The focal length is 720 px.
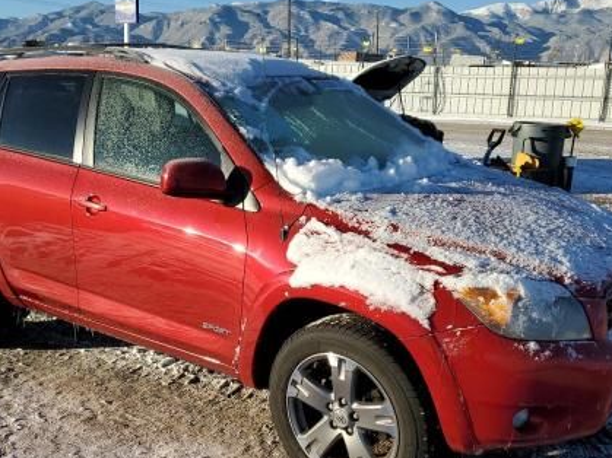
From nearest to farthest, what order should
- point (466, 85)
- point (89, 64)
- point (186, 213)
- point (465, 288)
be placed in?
point (465, 288) → point (186, 213) → point (89, 64) → point (466, 85)

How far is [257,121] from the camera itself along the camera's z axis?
11.3 ft

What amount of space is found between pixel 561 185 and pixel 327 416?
6.90 meters

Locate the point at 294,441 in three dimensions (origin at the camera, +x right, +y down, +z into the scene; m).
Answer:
(-0.05, 0.91, 3.03)

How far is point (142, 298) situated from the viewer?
11.3 feet

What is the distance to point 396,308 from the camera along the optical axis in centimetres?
266

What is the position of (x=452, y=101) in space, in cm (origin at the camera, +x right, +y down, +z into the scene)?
(632, -553, 3159)

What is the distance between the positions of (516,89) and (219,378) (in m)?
28.0

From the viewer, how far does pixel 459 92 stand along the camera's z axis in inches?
1232

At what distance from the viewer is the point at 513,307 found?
8.43 feet

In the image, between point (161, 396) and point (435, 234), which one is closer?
point (435, 234)

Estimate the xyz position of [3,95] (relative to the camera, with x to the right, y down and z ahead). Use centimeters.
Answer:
(-181, -80, 425)

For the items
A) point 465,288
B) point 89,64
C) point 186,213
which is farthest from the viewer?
point 89,64

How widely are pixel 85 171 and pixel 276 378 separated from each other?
152 cm

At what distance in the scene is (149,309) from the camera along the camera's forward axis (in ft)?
11.3

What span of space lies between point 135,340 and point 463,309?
1803mm

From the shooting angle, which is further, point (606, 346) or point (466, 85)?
point (466, 85)

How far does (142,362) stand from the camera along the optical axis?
13.8 feet

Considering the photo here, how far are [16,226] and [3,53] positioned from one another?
4.46 feet

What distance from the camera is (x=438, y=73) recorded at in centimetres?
3172

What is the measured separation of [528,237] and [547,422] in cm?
75

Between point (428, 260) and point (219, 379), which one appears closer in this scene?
point (428, 260)

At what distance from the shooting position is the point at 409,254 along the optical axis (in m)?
2.74
